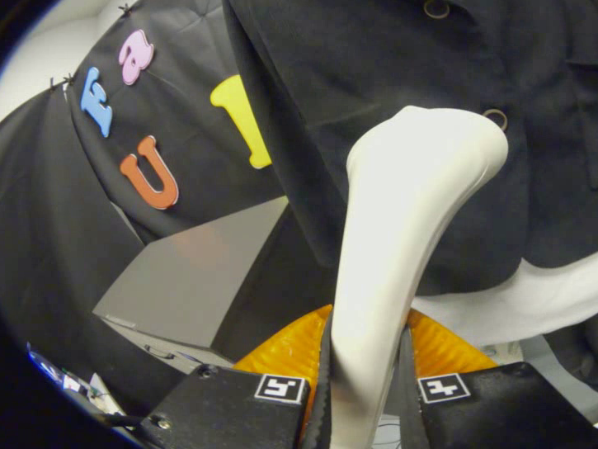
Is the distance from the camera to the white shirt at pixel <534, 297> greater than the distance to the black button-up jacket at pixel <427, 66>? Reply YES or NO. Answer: YES.
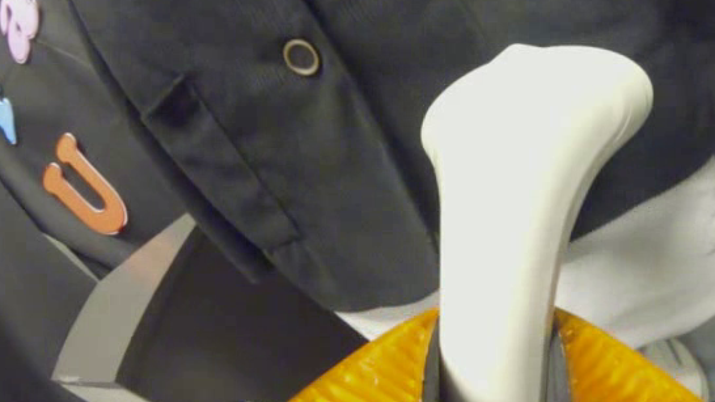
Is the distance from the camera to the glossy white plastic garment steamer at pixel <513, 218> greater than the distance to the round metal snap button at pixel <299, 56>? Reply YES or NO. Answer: NO.
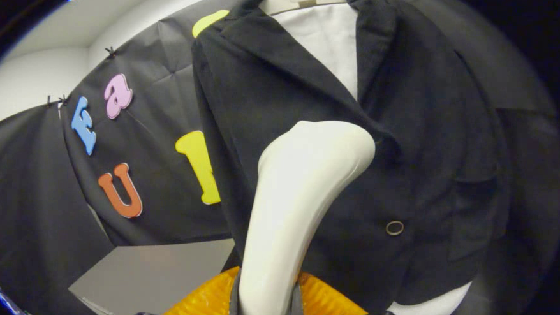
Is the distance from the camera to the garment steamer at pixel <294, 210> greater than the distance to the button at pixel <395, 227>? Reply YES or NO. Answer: NO.
